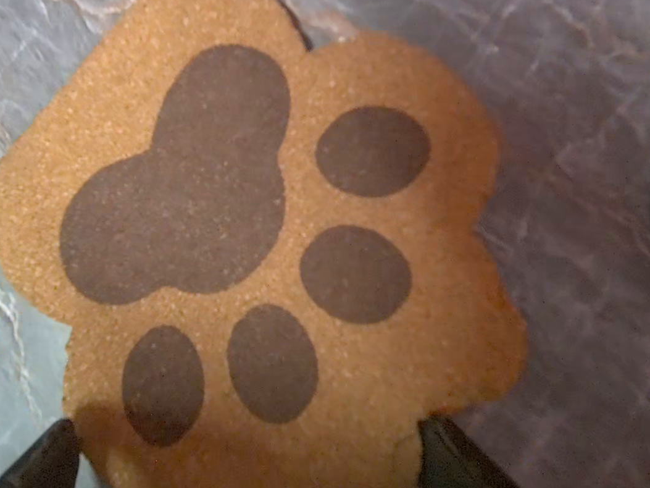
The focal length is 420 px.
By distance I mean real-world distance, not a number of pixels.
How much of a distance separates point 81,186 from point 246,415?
65mm

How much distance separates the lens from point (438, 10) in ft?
0.34

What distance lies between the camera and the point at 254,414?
98 millimetres

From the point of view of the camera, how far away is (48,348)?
97 mm

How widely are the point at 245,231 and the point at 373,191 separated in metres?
0.03

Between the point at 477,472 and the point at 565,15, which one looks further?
the point at 565,15

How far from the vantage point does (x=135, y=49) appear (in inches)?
3.67

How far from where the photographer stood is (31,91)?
9.4 cm

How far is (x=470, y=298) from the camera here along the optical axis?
0.340 feet

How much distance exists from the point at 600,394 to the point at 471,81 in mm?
73

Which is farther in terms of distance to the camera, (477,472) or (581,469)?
(581,469)

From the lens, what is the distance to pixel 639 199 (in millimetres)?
111

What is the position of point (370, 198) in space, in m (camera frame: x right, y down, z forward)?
(0.009, -0.010, 0.100)

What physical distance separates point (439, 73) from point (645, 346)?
74mm

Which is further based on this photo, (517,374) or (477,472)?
(517,374)

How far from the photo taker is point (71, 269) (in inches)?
3.68

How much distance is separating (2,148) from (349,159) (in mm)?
90

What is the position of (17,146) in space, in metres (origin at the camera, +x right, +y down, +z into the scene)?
(-0.079, -0.023, 0.092)

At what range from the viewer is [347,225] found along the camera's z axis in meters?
0.10

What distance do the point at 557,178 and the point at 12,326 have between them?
0.453 feet

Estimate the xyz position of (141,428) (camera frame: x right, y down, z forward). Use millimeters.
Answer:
(-44, 41, 96)
